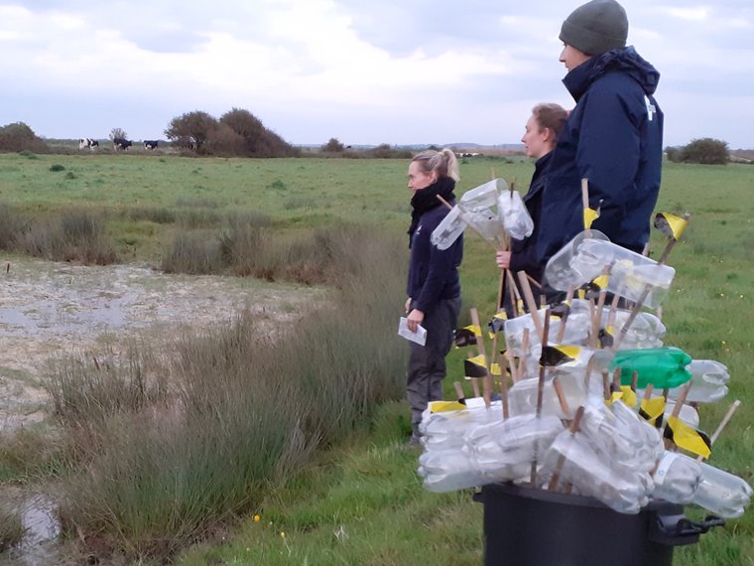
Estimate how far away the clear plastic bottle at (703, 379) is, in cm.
256.6
